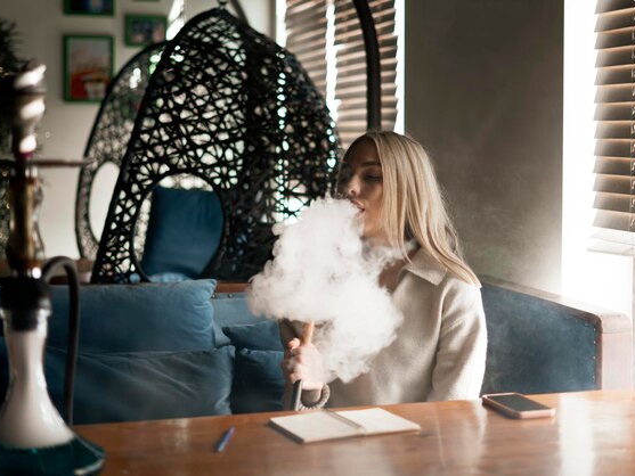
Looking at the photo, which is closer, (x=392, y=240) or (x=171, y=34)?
(x=392, y=240)

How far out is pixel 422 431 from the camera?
1.63 meters

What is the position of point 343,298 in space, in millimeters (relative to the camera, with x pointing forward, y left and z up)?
(2122, -58, -136)

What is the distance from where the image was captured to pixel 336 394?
2329mm

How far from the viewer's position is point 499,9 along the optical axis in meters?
3.15

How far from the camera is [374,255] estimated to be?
2.39 m

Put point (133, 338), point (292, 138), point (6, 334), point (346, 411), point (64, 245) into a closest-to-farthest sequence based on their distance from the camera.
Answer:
point (6, 334) < point (346, 411) < point (133, 338) < point (292, 138) < point (64, 245)

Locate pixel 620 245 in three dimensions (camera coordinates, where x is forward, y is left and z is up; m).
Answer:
(2.74, -0.87, -0.02)

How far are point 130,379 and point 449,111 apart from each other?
1.61 meters

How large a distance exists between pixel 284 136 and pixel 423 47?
27.0 inches

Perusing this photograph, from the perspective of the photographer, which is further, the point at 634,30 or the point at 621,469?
the point at 634,30

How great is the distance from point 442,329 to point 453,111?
136 cm

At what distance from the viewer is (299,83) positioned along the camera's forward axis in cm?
354

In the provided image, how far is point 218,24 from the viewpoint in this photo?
359cm

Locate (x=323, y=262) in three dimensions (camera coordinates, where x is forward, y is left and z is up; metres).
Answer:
(2.17, -0.01, -0.06)

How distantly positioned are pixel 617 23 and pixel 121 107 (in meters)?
4.56

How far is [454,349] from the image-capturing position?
2.25 m

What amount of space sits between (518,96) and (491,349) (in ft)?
2.69

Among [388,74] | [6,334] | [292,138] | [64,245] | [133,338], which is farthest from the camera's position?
[64,245]

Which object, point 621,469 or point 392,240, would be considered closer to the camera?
point 621,469

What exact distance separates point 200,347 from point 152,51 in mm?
4007

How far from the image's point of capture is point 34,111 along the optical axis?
1218 mm

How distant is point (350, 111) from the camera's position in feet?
16.1
